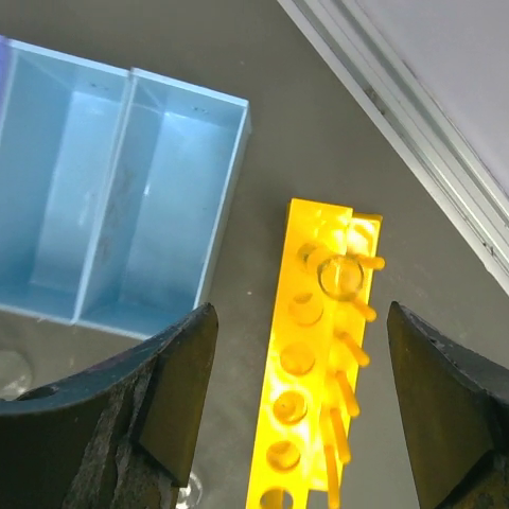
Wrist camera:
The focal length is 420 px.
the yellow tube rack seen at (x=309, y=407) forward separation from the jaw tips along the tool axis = 1.6 cm
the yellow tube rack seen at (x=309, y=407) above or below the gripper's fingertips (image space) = below
